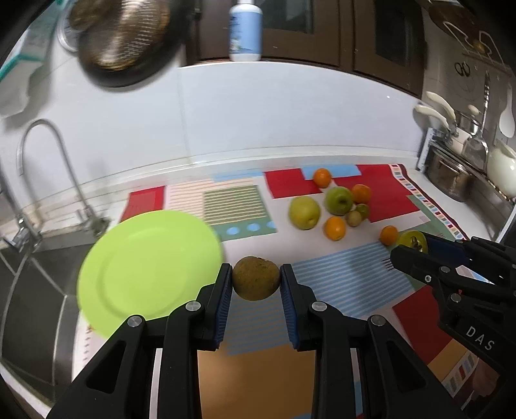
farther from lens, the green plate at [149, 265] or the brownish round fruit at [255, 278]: the green plate
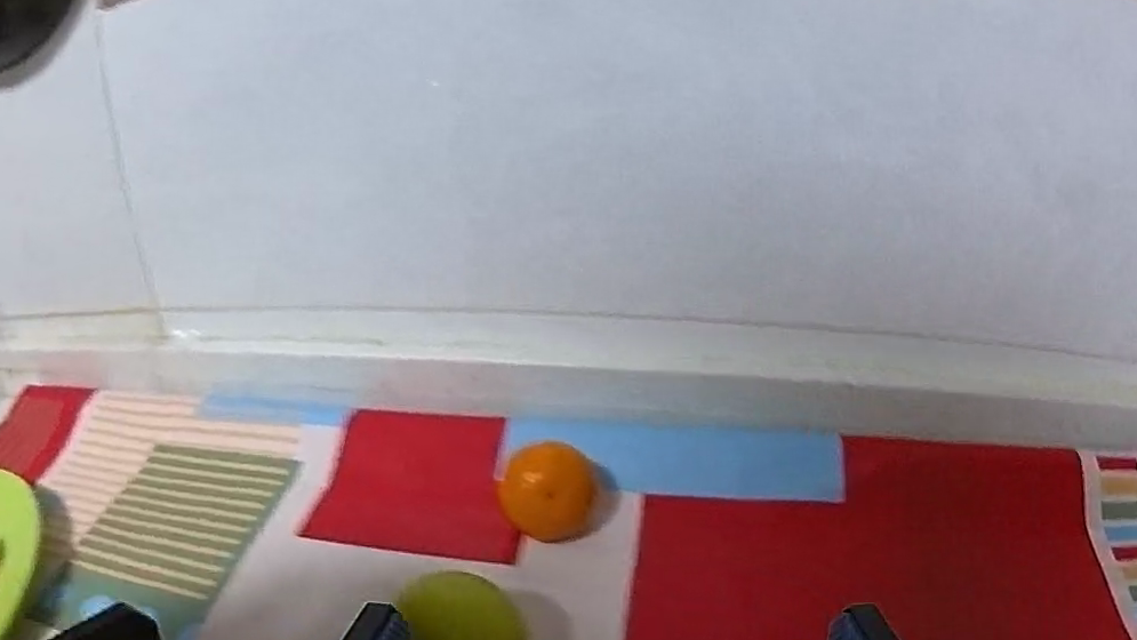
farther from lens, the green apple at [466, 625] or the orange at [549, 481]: the orange
